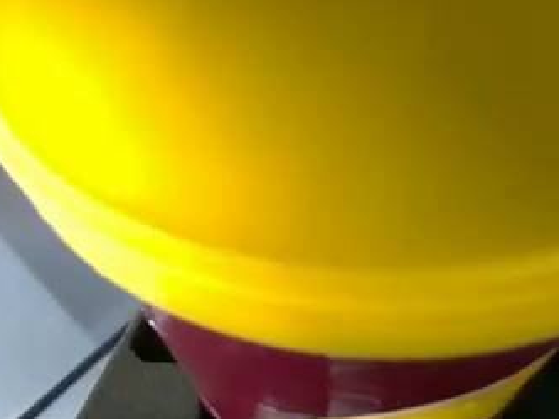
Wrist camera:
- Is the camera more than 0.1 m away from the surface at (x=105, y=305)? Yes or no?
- yes
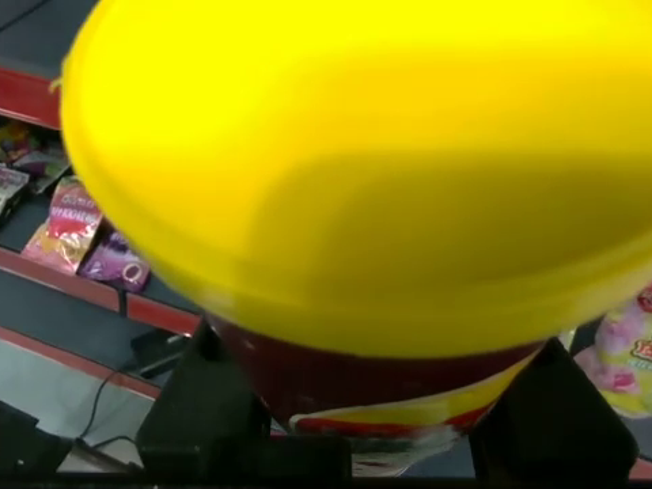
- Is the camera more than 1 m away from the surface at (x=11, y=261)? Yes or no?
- no
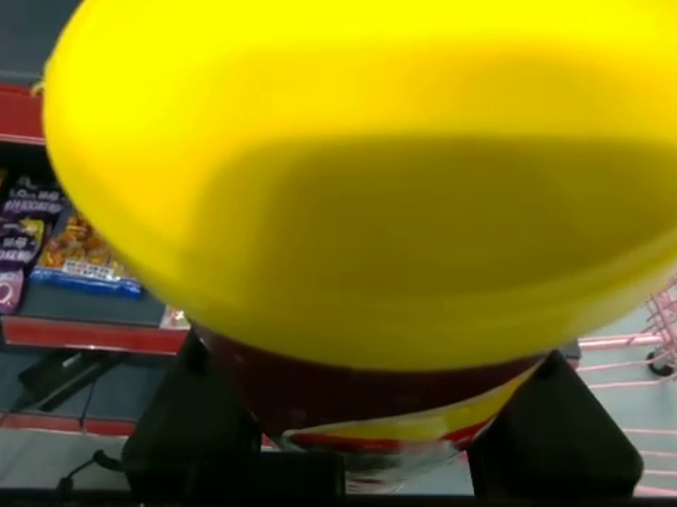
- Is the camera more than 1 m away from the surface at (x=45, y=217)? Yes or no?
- no
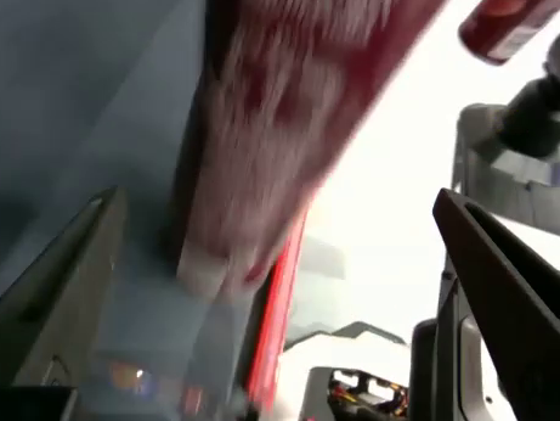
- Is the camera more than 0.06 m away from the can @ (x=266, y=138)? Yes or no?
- yes
